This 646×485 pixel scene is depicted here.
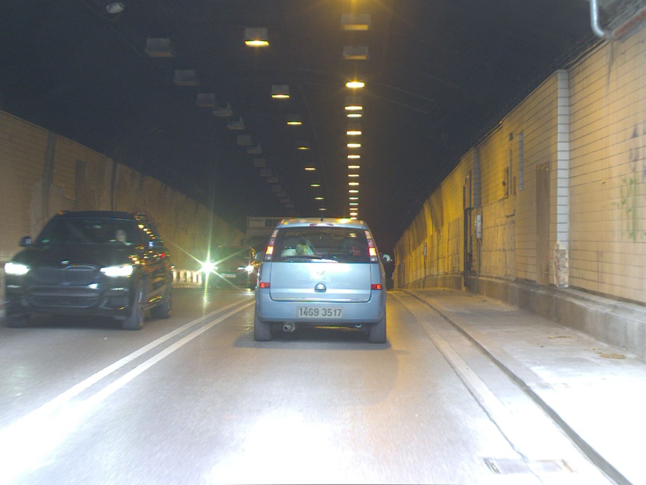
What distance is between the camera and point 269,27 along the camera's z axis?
87.4ft

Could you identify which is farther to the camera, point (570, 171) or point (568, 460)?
point (570, 171)

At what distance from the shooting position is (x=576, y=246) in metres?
20.1

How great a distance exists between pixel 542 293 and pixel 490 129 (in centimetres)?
1125

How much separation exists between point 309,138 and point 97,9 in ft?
93.4

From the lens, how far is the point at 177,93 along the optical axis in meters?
34.7

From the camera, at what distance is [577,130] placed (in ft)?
65.9

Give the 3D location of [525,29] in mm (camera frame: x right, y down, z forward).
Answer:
(3051, -3184, 20804)

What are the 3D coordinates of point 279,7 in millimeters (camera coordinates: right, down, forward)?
(-771, -4113, 24410)

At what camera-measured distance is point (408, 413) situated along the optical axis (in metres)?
11.1

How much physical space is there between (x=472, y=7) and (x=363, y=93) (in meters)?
15.2

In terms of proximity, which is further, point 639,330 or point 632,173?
point 632,173

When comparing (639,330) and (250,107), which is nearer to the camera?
(639,330)

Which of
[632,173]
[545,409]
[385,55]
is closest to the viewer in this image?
[545,409]

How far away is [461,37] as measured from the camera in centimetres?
2347

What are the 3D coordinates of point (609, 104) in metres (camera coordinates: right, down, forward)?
(3.69, -1.76, 17.77)

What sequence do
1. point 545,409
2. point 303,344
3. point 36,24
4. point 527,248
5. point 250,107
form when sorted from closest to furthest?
point 545,409
point 303,344
point 36,24
point 527,248
point 250,107

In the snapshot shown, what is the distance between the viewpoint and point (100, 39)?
25472 millimetres

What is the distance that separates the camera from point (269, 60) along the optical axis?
102ft

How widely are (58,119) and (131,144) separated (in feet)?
28.8

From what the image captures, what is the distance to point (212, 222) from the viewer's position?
61.4m

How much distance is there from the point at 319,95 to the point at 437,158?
975 centimetres

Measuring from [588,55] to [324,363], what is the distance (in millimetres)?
6876
